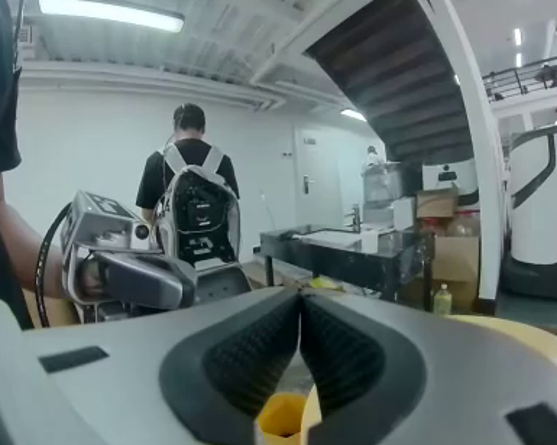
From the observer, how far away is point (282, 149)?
336.5 cm

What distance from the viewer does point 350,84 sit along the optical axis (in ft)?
6.951

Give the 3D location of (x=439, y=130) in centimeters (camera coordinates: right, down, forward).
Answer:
(196.4, -105.2, 213.7)

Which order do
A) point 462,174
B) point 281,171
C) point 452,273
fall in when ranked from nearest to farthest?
point 452,273 → point 462,174 → point 281,171

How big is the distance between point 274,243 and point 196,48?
2306 millimetres

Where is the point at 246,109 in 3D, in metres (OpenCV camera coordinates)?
(-0.496, -1.668, 2.983)

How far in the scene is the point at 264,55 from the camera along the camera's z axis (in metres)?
2.116

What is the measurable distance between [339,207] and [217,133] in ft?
8.264

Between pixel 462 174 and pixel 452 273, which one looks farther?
pixel 462 174

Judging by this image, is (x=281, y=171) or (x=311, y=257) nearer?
(x=311, y=257)

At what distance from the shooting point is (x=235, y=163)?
9.714ft

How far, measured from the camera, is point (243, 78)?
8.521ft

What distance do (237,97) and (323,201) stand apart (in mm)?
2236

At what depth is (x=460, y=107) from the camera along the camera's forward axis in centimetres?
170.7

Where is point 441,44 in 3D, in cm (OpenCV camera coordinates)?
(143.7, -150.2, 123.0)

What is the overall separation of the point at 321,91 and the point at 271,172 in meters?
1.445

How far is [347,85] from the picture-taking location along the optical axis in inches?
84.91

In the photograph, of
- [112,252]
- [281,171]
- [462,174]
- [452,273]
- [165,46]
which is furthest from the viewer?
[281,171]

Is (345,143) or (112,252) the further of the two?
(345,143)

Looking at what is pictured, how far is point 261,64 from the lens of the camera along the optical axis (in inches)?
87.53

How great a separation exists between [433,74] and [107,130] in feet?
11.791

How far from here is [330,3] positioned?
1.151m

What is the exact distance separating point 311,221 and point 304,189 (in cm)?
55.4
